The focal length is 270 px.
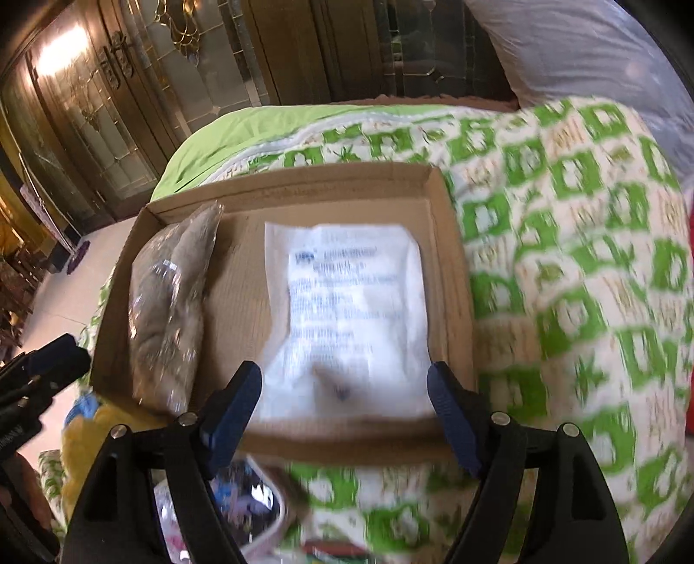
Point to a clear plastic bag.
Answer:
(169, 303)

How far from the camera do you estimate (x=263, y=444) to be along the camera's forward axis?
139mm

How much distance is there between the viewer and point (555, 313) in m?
0.12

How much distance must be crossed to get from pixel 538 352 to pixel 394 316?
0.09m

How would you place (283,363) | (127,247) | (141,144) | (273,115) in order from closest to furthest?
1. (283,363)
2. (127,247)
3. (273,115)
4. (141,144)

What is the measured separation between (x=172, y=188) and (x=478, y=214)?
16.39 inches

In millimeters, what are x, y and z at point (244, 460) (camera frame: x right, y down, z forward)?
(-61, 105, 132)

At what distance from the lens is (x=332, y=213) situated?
217 mm

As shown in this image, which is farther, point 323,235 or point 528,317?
point 323,235

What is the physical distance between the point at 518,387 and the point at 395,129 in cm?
24.5

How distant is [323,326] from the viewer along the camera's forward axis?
16.3 cm

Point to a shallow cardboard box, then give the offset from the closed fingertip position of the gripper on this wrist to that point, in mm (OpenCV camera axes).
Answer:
[451, 269], offset (66, -50, 27)

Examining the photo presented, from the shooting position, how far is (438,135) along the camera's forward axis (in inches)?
8.65

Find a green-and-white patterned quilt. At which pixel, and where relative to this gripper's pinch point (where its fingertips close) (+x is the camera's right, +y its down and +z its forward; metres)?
(572,260), offset (0.144, -0.056, -0.007)

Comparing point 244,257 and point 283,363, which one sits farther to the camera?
point 244,257

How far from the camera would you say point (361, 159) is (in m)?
0.25

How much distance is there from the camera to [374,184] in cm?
20.6

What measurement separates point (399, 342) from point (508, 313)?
0.247 feet

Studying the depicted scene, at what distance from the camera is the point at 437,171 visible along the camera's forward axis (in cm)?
17.9

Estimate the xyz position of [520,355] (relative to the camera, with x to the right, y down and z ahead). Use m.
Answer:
(0.102, 0.038, 0.127)
